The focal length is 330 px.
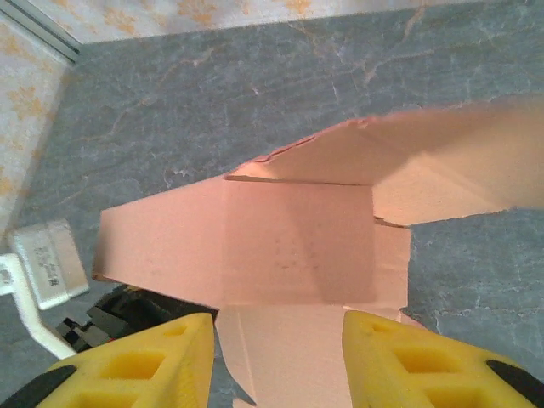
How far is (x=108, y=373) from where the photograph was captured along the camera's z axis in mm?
65

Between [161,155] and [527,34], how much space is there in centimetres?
42.8

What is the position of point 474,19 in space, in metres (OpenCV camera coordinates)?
(0.205, -0.187, 0.339)

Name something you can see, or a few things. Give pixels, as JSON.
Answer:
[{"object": "paper box", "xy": [297, 238]}]

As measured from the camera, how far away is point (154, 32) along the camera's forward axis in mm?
509

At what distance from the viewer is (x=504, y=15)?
0.329m

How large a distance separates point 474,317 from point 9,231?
0.646m

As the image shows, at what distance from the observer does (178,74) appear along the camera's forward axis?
0.474 m

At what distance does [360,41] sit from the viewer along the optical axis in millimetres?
381

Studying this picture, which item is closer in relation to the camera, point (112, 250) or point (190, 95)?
point (112, 250)

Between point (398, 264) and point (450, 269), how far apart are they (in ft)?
0.560

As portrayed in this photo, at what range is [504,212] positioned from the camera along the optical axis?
284 mm

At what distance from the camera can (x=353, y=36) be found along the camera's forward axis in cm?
38.6

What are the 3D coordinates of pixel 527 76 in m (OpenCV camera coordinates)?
(0.235, -0.117, 0.307)

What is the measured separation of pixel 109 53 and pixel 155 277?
1.806 ft

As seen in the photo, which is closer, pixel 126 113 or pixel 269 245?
pixel 269 245

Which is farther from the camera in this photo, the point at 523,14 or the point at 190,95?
the point at 190,95

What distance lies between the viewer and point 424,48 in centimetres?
35.0
